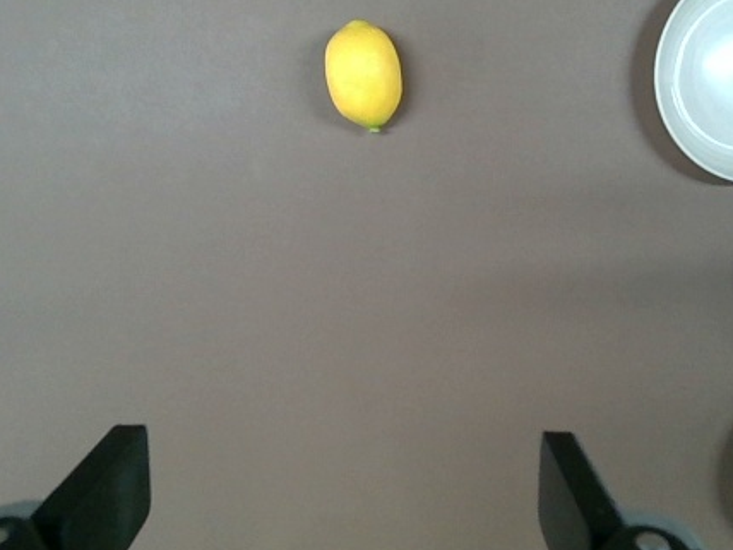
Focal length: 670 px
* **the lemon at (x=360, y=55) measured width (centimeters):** 6.0
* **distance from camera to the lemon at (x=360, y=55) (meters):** 0.528
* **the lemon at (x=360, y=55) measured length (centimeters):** 8.4
